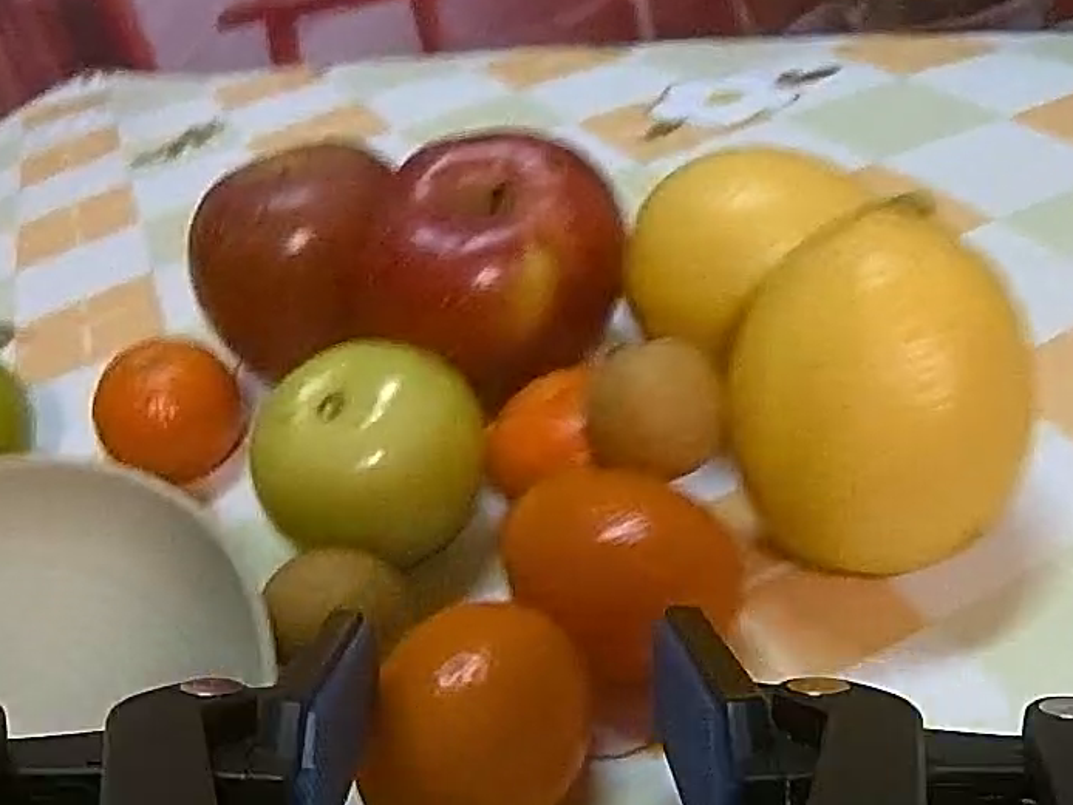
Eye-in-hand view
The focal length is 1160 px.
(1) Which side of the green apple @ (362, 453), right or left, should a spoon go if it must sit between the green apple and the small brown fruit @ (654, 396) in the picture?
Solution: right
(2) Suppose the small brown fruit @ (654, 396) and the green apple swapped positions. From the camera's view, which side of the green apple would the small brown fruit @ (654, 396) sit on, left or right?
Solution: left
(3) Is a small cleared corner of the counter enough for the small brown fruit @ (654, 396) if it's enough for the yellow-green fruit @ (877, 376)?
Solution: yes
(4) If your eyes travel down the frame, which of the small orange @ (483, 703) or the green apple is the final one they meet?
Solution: the small orange
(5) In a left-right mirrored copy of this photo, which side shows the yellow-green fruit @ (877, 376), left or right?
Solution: left
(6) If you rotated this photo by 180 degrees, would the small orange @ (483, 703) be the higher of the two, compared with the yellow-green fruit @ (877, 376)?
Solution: yes
